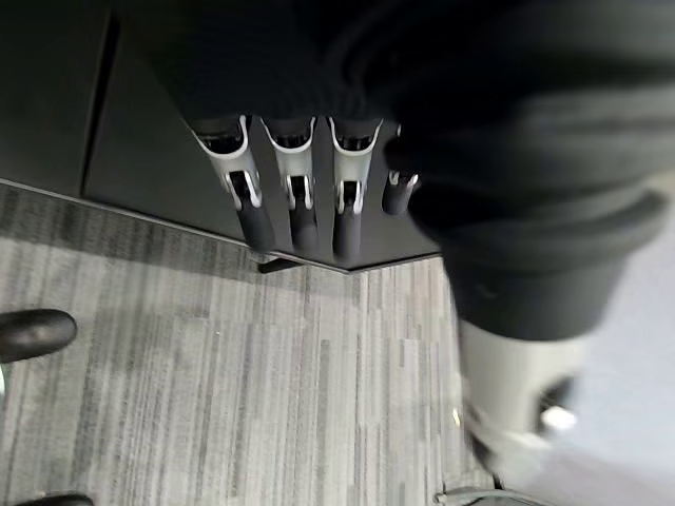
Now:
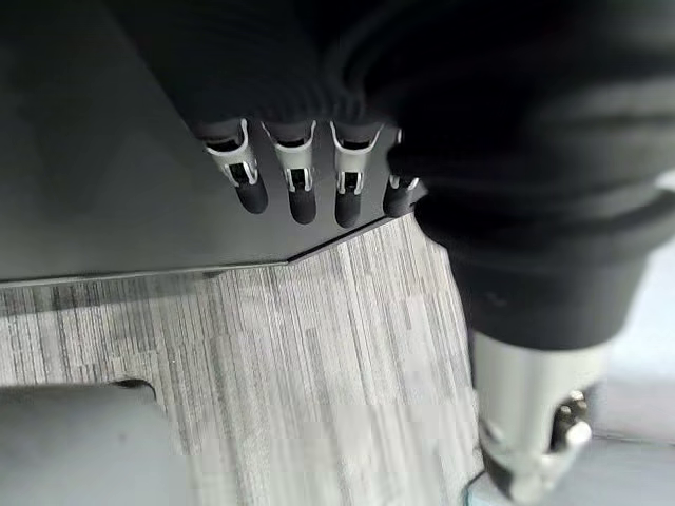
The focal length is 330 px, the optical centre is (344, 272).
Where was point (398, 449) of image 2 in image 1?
[372, 474]
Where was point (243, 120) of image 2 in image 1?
on the gripper
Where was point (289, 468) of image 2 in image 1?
[281, 459]
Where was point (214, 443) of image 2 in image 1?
[229, 414]
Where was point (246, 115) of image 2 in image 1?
on the gripper
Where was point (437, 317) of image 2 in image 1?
[426, 363]
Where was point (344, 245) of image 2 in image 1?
[365, 277]
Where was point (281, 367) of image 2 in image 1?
[295, 365]
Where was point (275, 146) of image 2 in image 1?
on the gripper
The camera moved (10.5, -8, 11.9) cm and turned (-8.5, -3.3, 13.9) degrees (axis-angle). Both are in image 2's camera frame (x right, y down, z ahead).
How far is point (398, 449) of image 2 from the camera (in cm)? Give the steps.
Same point in image 1: (372, 474)
Lens distortion: small
Without the rotation = (372, 474) rotated by (8.5, 3.3, -13.9) degrees = (428, 400)
Disparity in y = 400 − 449 = -49 px
Pixels from centre = 400 − 272 = 128 px
Depth = (focal length × move down − pixels from centre × move ahead) ÷ disparity = (330 × (-8) − 128 × 11.9) ÷ (-49) = (-2640 − 1523.2) ÷ (-49) = -4163.2 ÷ (-49) = 85.0 cm
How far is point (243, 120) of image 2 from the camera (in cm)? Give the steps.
Same point in image 1: it moves with the camera, so can't triangulate
Depth ≈ 9.4 cm
